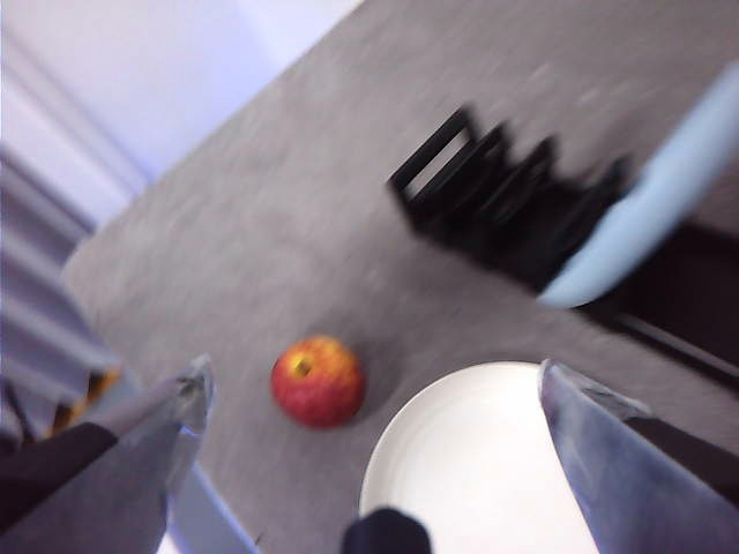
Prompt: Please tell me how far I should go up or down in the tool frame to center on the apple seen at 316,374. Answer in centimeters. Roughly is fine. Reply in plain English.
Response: For the arm to point straight at the apple seen at 316,374, its up/down shift in gripper coordinates is 15 cm down.

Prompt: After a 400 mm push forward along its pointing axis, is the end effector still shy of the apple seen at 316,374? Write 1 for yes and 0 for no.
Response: 0

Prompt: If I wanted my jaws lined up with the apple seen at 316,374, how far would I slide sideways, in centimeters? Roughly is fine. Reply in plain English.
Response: Compared with the fingertips, the apple seen at 316,374 sits off to the side by 5 cm left.

